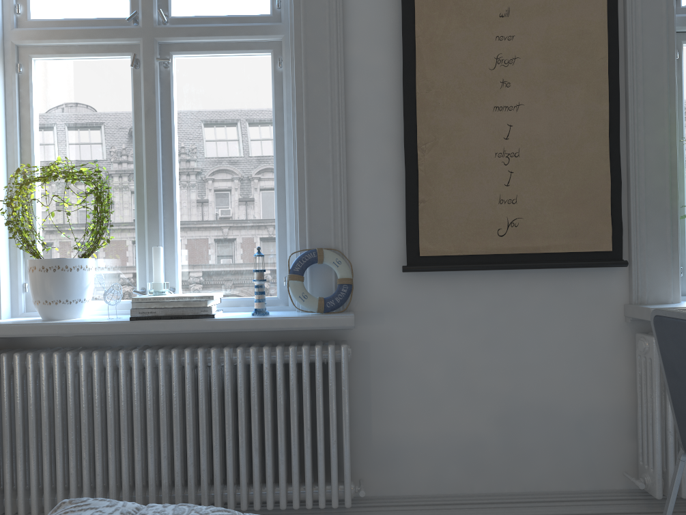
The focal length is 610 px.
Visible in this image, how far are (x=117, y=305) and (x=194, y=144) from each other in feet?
2.18

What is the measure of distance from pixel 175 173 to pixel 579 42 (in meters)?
1.52

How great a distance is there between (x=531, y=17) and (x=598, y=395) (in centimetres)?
135

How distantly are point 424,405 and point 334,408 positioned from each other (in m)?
0.35

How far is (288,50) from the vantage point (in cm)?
223

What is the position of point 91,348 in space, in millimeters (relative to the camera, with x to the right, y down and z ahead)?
(-861, 310, 2071)

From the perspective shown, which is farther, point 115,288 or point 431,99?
point 115,288

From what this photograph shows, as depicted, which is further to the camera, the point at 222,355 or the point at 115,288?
the point at 115,288

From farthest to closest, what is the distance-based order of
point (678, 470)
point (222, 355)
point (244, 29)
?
1. point (244, 29)
2. point (222, 355)
3. point (678, 470)

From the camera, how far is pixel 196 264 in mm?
2270

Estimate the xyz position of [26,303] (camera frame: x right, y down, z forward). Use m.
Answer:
(-1.17, 0.17, 2.24)

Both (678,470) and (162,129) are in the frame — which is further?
(162,129)

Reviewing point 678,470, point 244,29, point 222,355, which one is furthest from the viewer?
point 244,29

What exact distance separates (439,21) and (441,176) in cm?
54

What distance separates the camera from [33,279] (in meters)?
2.05

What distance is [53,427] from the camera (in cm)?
203

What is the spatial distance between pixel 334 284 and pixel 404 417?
54cm

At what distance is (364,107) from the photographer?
2157mm

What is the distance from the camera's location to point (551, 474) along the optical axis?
7.04 feet

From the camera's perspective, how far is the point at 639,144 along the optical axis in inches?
84.3

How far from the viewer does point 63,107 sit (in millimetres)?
2275

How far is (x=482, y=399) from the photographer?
7.05ft

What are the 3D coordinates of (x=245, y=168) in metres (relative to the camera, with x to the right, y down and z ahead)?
(-0.37, -0.33, 2.27)
